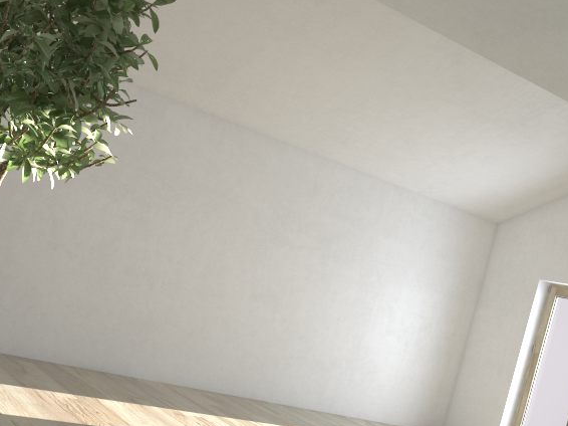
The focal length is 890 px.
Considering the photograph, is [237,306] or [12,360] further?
[237,306]

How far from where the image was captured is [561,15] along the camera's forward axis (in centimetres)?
477

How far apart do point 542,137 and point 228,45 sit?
333 cm

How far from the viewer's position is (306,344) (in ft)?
32.8

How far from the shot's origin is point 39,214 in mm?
8635

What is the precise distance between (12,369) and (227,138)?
3206 millimetres

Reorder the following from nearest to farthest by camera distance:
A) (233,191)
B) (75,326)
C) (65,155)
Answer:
1. (65,155)
2. (75,326)
3. (233,191)

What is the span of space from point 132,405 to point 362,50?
3651 millimetres

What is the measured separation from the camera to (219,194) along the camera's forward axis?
372 inches

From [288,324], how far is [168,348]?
1.40 meters

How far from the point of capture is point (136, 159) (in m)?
9.03

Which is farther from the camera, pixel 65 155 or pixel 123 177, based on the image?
pixel 123 177

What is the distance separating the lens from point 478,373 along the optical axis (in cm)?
1072

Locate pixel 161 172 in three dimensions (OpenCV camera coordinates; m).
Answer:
(-1.20, -0.38, 9.15)

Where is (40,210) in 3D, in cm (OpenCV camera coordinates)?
(-224, 0, 864)

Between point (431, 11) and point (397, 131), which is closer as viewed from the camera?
point (431, 11)

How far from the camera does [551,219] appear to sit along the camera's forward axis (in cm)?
1040

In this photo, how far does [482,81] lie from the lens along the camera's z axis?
27.4ft

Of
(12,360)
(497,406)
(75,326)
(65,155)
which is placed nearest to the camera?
(65,155)

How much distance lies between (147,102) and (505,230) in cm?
470

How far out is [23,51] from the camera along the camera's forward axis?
7.26 ft

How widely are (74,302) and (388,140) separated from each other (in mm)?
3585

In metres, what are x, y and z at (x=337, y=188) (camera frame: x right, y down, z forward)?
(0.60, -0.27, 10.09)
